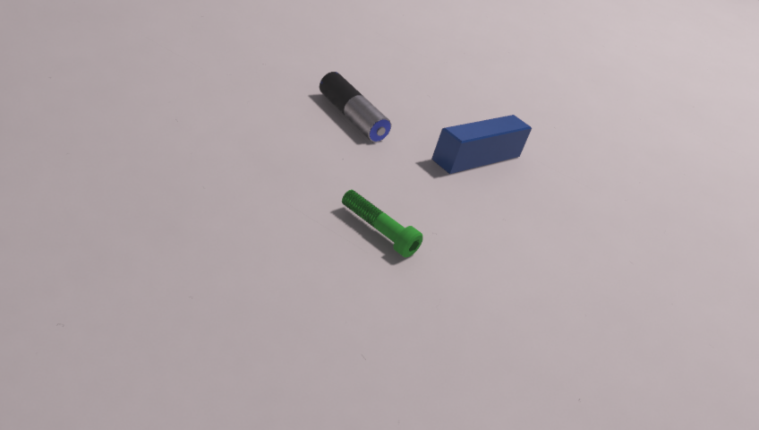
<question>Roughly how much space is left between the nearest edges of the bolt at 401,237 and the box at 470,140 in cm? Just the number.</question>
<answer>7</answer>
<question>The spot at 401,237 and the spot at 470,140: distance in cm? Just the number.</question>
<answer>9</answer>
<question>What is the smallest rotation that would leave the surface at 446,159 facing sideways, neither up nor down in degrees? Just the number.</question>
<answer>0</answer>
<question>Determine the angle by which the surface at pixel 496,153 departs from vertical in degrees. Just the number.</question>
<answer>0</answer>
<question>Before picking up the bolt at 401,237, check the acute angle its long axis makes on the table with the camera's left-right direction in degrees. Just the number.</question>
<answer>41</answer>
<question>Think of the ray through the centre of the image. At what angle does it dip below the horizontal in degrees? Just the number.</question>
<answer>34</answer>
